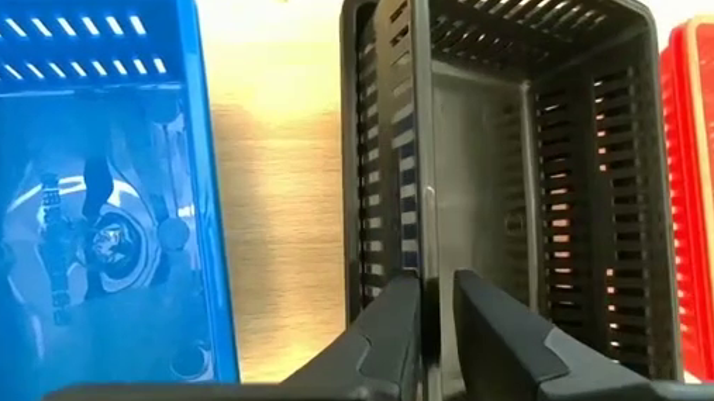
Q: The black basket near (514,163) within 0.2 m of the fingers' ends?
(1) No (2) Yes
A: 2
